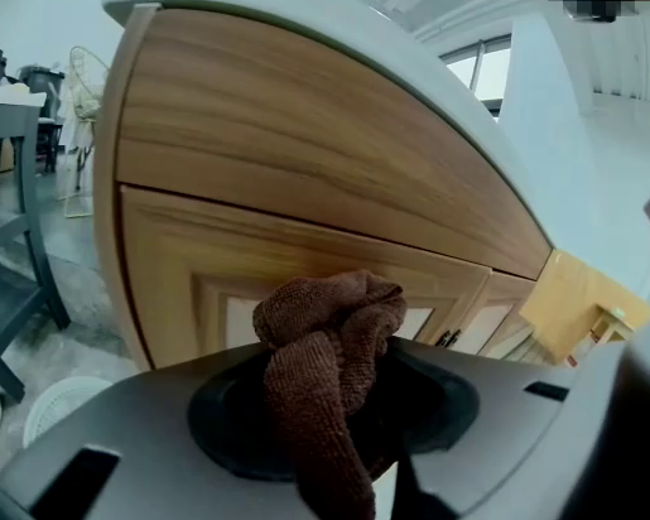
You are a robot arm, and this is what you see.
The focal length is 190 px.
Q1. Estimate depth: the brown cloth at [327, 335]. In cm, please. Return JSON.
A1. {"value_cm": 6.4}

Q2. From the spot at pixel [249, 259], how far is the brown cloth at [327, 335]? In cm, please. Return JSON.
A2. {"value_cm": 4.5}

Q3. What distance is the spot at pixel [254, 244] from the camera at? In cm, please. Return JSON.
A3. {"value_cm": 7.6}

Q4. How far does the spot at pixel [333, 304] lie from the point of view of this shot? In cm, please. Return JSON.
A4. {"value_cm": 6.9}

Q5. How far does the camera sit from the spot at pixel [172, 316]? In cm, please. Return JSON.
A5. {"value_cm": 8.3}

